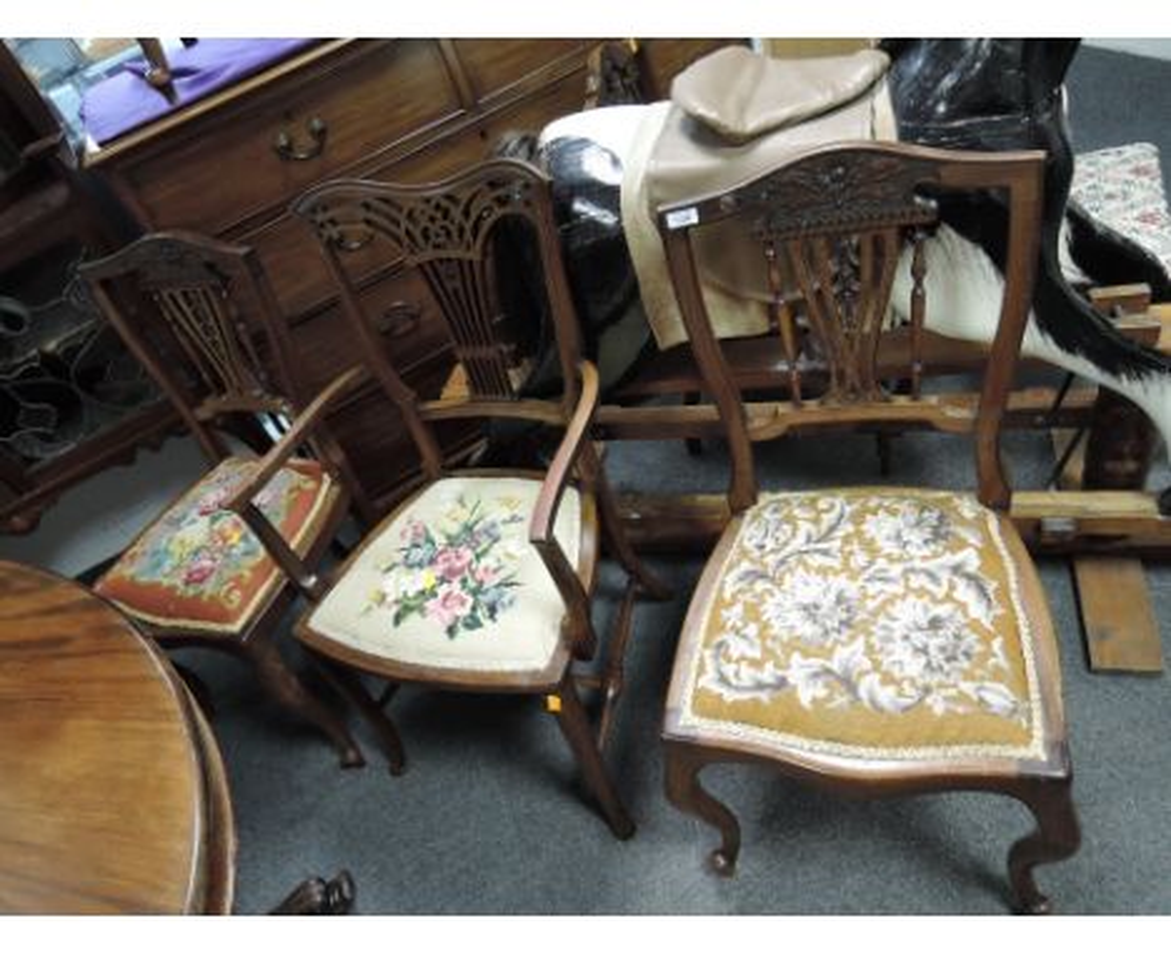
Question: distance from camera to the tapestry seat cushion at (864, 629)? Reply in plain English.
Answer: Relative to the camera, the tapestry seat cushion at (864, 629) sits at a depth of 135.3 centimetres.

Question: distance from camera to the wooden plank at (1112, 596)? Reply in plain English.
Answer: Relative to the camera, the wooden plank at (1112, 596) sits at a depth of 173.4 centimetres.

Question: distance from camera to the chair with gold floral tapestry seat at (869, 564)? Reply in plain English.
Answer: Relative to the camera, the chair with gold floral tapestry seat at (869, 564) sits at a depth of 141.8 centimetres.

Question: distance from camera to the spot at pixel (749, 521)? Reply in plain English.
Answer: Relative to the camera, the spot at pixel (749, 521) sits at a depth of 153.9 centimetres.

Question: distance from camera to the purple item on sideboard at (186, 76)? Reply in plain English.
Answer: Relative to the camera, the purple item on sideboard at (186, 76) sits at a depth of 183.2 centimetres.

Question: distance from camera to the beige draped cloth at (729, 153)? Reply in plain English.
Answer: Relative to the camera, the beige draped cloth at (729, 153) sits at a depth of 144.4 centimetres.

